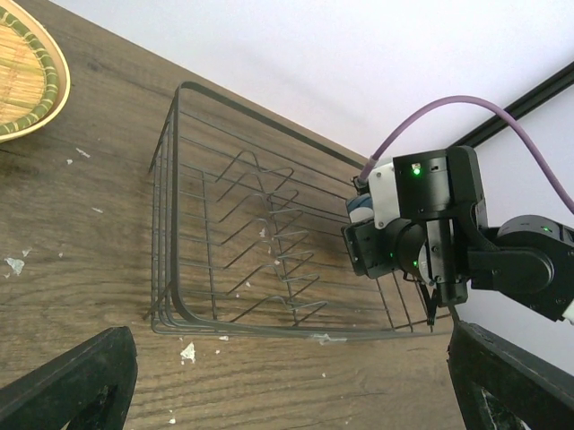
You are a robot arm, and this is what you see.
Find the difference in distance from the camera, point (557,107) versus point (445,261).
42.3 cm
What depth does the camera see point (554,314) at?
25.5 cm
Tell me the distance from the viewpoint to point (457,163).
29.7 cm
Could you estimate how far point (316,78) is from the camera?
62.9 cm
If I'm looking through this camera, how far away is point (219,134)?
53.3 cm
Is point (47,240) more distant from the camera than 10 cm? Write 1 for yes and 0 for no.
1
